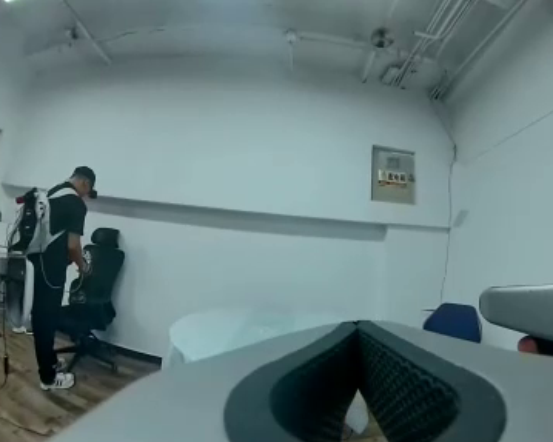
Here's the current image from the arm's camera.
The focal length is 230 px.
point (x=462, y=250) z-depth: 1.62 m
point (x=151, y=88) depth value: 2.22 m
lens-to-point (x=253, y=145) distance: 2.03 m
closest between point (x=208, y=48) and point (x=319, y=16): point (x=319, y=16)
